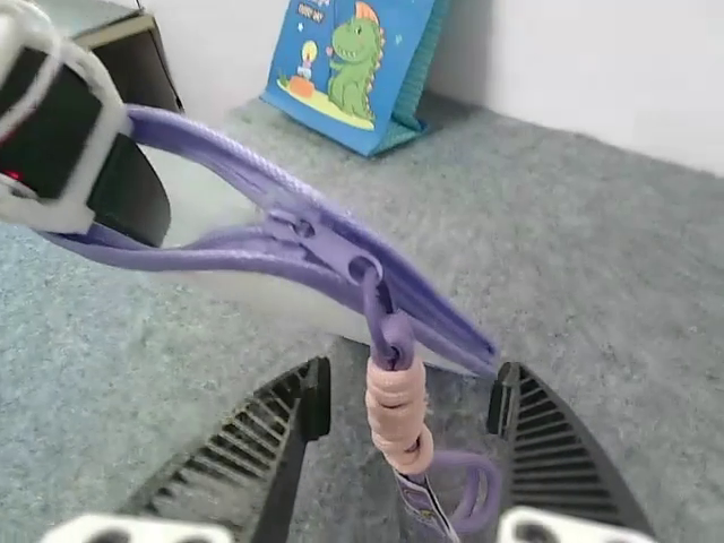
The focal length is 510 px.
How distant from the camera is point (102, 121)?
12.2 centimetres

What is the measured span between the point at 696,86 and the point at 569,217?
0.137m

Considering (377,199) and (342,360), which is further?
(377,199)

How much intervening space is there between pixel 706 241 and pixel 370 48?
332 millimetres

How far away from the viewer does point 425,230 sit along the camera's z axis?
403 millimetres

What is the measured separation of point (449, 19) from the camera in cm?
52.2

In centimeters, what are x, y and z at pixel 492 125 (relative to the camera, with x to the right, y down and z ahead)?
(12.1, -14.8, 51.6)

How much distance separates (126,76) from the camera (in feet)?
4.137

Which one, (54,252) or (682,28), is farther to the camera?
(54,252)

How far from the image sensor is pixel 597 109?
0.456 m

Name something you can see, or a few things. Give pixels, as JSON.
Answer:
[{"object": "slider", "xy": [364, 273]}]

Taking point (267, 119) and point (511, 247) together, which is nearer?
point (511, 247)

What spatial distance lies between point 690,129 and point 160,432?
441 mm

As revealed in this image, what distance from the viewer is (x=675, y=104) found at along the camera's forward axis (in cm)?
40.5

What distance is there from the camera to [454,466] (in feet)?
0.844

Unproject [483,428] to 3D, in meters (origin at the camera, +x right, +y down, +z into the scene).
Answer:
(0.059, 0.083, 0.271)

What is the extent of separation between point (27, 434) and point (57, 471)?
0.038 meters

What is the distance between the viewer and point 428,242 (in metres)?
0.390
